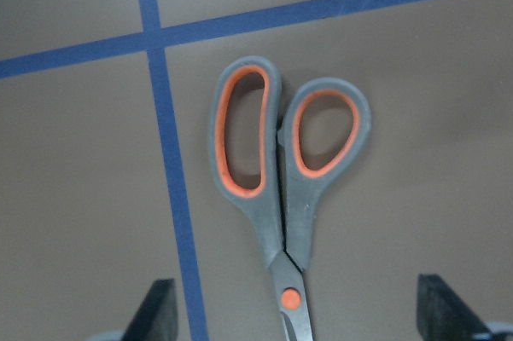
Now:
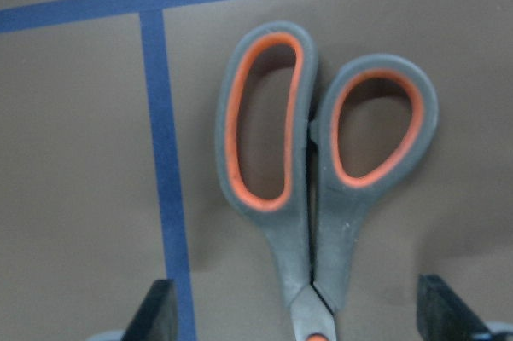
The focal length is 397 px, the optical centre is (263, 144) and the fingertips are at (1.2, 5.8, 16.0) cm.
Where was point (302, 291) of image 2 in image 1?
[277, 256]
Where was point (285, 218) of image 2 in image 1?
[262, 203]
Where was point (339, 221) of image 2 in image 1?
[301, 203]
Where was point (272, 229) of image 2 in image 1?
[253, 211]
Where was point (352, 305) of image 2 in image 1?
[316, 265]
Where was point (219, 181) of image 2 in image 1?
[213, 177]
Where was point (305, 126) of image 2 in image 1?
[273, 134]
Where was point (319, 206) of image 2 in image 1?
[287, 193]
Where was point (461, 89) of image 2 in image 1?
[389, 101]
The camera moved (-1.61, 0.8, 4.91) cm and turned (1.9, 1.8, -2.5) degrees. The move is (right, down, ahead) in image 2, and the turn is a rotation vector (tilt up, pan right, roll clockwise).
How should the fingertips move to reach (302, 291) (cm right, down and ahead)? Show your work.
Same point in image 1: (277, 256)
Lens distortion: small
Without the rotation = (277, 256) rotated by (-1.9, -1.8, 2.5) degrees = (259, 271)
Disparity in x = 259 - 302 = -43 px
Pixels from centre = 259 - 263 = -4 px
Depth = (focal length · move right - pixels from centre · move ahead) / disparity = (397 · (-1.61) - (-4) · 4.91) / (-43) = (-639.17 - (-19.64)) / (-43) = -619.53 / (-43) = 14.4 cm
Right of the camera = (x - centre x) · depth / focal length = (302 - 263) · 14.4 / 397 = 1.4 cm
Down from the camera = (y - centre y) · depth / focal length = (291 - 144) · 14.4 / 397 = 5.3 cm
From the fingertips = (right, down, depth) - fingertips = (1.4, 5.3, 14.4) - (1.2, 5.8, 16.0) = (0.2, -0.5, -1.6) cm
Between the fingers? yes
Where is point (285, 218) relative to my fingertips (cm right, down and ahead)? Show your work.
Same point in image 1: (262, 203)
Lens distortion: small
Without the rotation = (262, 203) rotated by (-1.9, -1.8, 2.5) degrees = (247, 216)
Disparity in x = 247 - 285 = -38 px
Pixels from centre = 247 - 263 = -16 px
Depth = (focal length · move right - pixels from centre · move ahead) / disparity = (397 · (-1.61) - (-16) · 4.91) / (-38) = (-639.17 - (-78.56)) / (-38) = -560.61 / (-38) = 14.8 cm
Right of the camera = (x - centre x) · depth / focal length = (285 - 263) · 14.8 / 397 = 0.8 cm
Down from the camera = (y - centre y) · depth / focal length = (218 - 144) · 14.8 / 397 = 2.8 cm
From the fingertips = (right, down, depth) - fingertips = (0.8, 2.8, 14.8) - (1.2, 5.8, 16.0) = (-0.4, -3.0, -1.2) cm
Between the fingers? no
